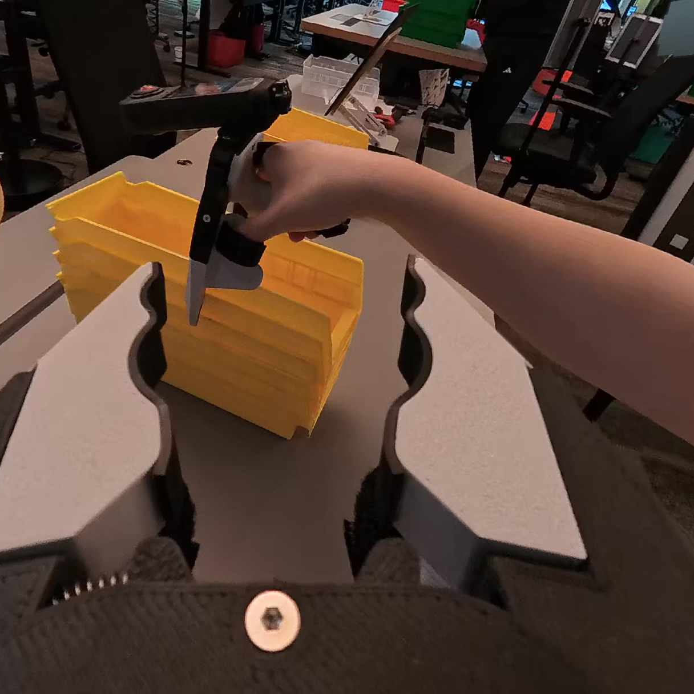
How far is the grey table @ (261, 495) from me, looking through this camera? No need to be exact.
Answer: About 43 cm
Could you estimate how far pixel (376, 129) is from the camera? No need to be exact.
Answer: About 145 cm
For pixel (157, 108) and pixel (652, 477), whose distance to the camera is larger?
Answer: Pixel (652, 477)
